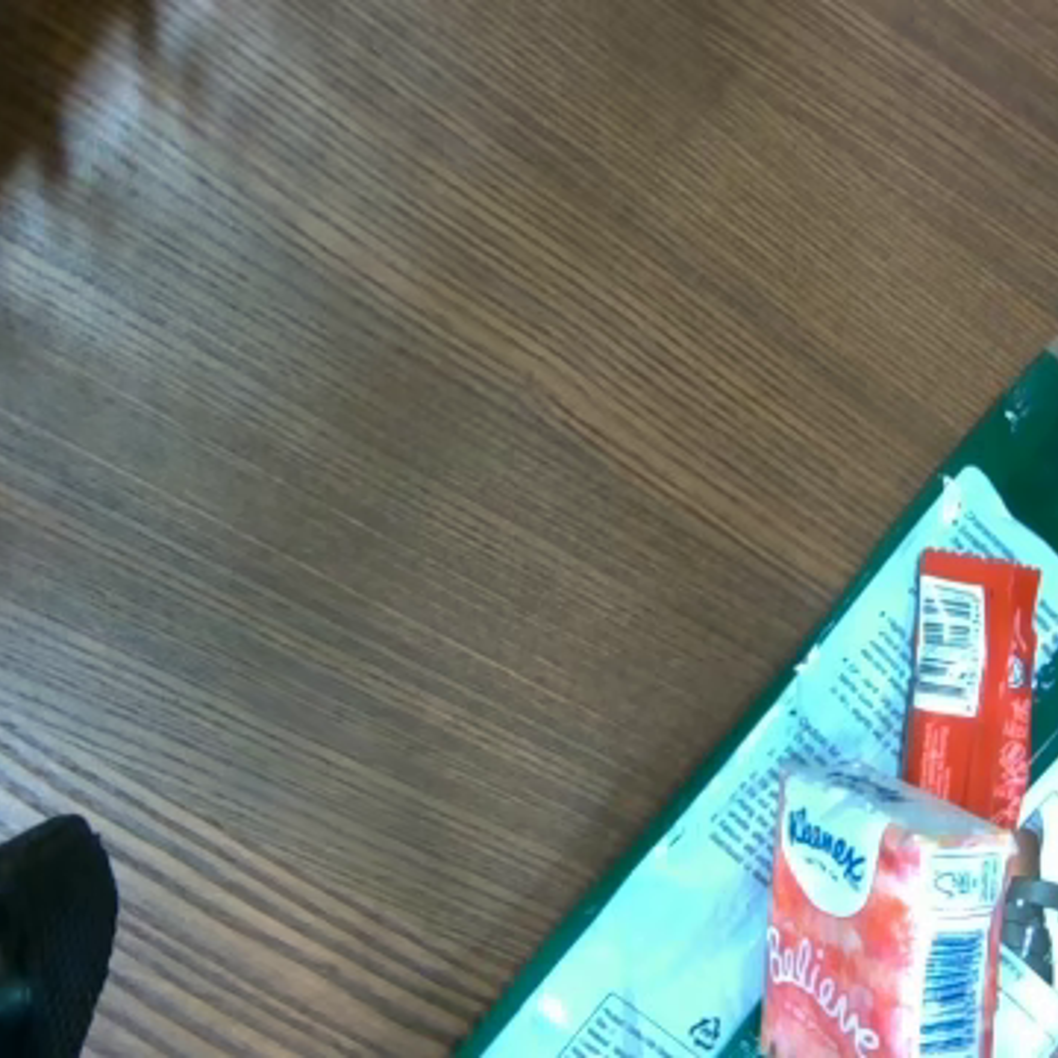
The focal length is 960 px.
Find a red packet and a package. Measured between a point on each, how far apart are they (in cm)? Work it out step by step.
Red packet: pixel (977, 592), depth ≈ 23.2 cm
Package: pixel (891, 862), depth ≈ 18.8 cm
Difference across the image ≈ 6.1 cm
Depth difference = 23.2 − 18.8 = 4.4 cm
Total distance = √(difference across the image² + depth difference²) = √(6.1² + 4.4²) = 7.5 cm
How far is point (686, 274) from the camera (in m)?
0.237
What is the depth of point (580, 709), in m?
0.234
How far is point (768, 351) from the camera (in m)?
0.242
